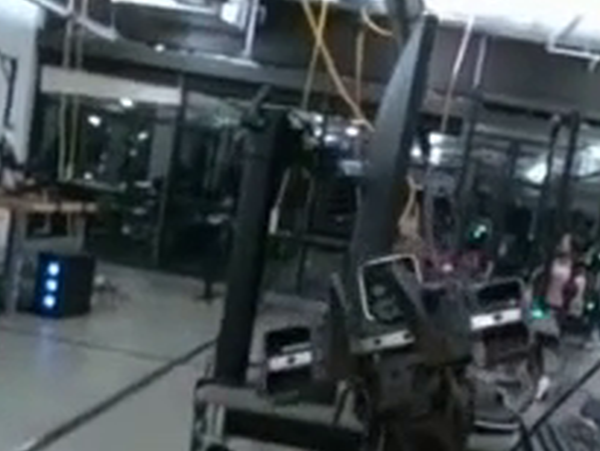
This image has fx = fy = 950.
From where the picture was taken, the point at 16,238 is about 564.0 cm away.
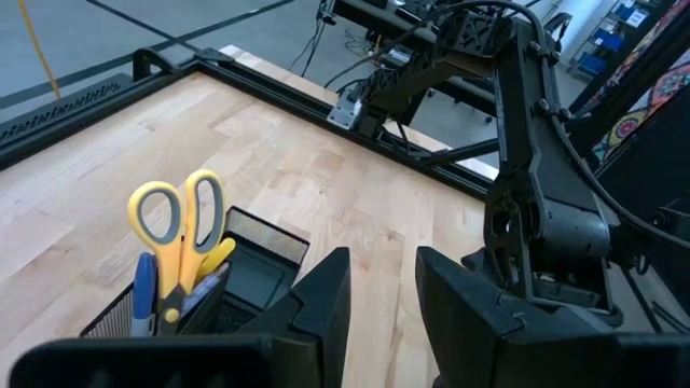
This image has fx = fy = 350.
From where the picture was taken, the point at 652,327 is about 206.1 cm away.
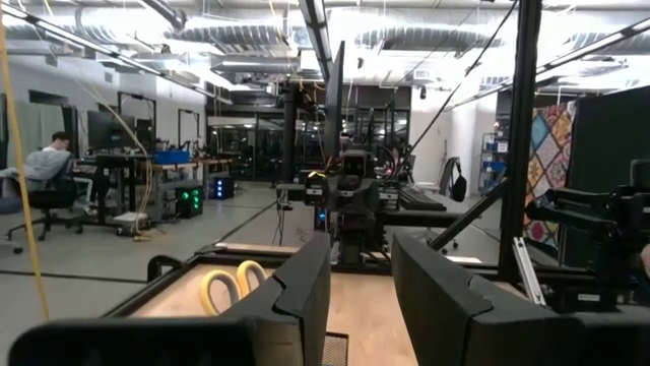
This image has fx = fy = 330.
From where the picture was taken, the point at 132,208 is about 434.5 cm away.
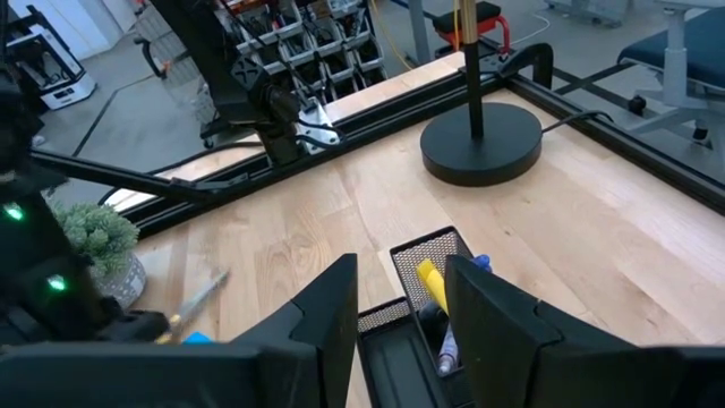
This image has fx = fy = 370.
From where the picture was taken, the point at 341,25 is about 200.4 cm away.
